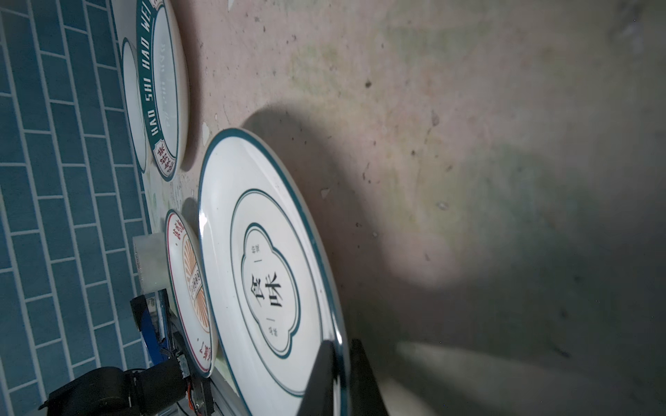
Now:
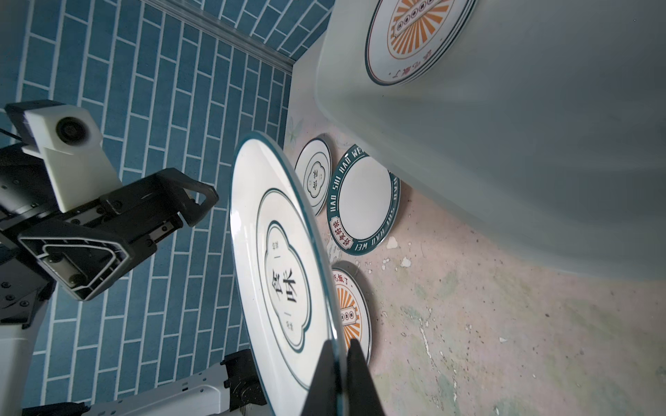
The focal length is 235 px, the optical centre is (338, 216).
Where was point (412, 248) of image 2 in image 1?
[219, 120]
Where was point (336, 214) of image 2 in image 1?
[160, 137]
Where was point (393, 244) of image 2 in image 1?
[206, 134]
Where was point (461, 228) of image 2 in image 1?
[246, 27]
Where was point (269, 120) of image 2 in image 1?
[97, 60]
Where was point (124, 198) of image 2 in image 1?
moved
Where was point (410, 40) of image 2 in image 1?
out of view
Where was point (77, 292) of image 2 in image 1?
moved
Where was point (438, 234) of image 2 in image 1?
[231, 69]
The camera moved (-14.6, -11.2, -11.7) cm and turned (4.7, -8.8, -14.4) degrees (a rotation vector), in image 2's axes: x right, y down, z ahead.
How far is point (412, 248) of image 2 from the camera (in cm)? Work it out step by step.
Match in image 1: (219, 120)
Lens distortion: small
Without the rotation = (219, 120) rotated by (-4.7, 8.8, 14.4) degrees = (286, 126)
Disparity in x = 286 - 412 = -126 px
Pixels from centre = 286 - 338 = -52 px
Depth = (focal length * move right - pixels from centre * move ahead) / disparity = (235 * (-14.6) - (-52) * (-11.7)) / (-126) = (-3431 - 608.4) / (-126) = -4039.4 / (-126) = 32.1 cm
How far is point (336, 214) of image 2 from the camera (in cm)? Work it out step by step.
Match in image 1: (160, 137)
Lens distortion: small
Without the rotation = (160, 137) rotated by (-4.7, 8.8, 14.4) degrees = (234, 131)
Disparity in x = 234 - 336 = -102 px
Pixels from centre = 234 - 338 = -104 px
Depth = (focal length * move right - pixels from centre * move ahead) / disparity = (235 * (-14.6) - (-104) * (-11.7)) / (-102) = (-3431 - 1216.8) / (-102) = -4647.8 / (-102) = 45.6 cm
